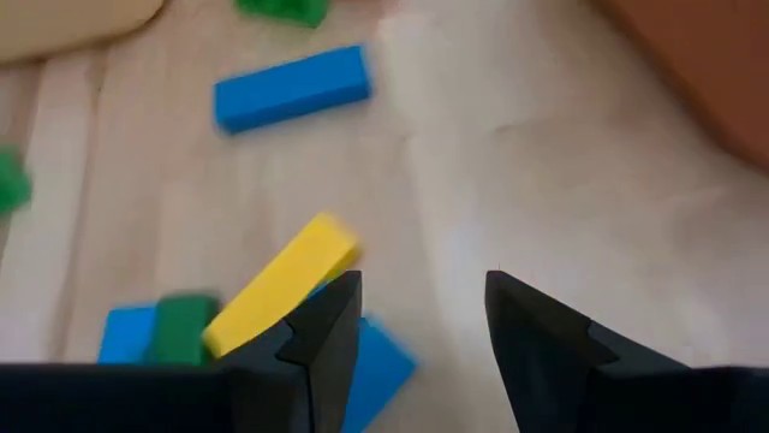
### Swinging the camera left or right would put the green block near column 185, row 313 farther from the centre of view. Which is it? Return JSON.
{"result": "right"}

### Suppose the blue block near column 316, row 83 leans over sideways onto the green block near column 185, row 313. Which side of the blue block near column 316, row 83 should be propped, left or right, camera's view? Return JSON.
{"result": "left"}

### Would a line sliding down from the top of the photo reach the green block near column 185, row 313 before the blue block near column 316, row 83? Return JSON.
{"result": "no"}

